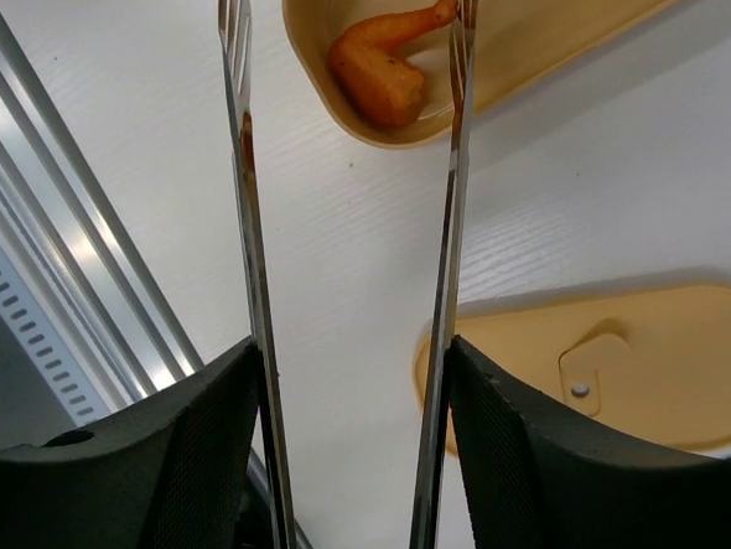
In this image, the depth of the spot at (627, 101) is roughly 230 millimeters.
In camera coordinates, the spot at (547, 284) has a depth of 266 millimeters.
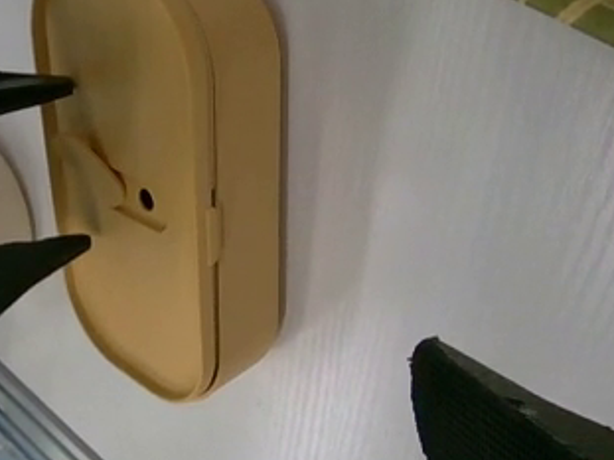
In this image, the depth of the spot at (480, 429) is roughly 119 millimeters.
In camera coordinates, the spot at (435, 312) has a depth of 295 millimeters.
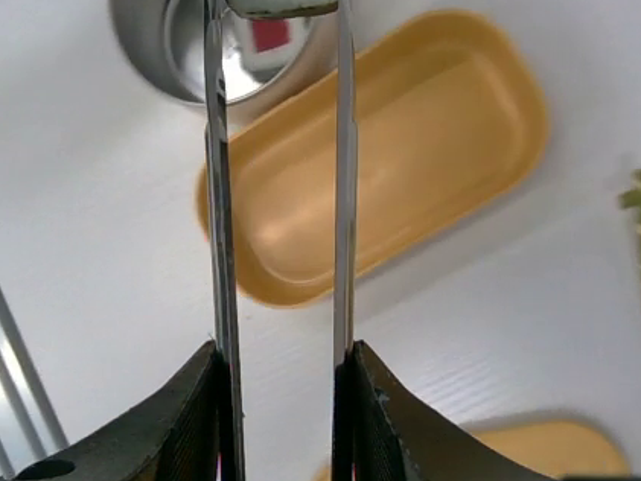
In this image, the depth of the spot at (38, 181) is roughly 394 millimeters.
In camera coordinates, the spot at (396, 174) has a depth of 351 millimeters.
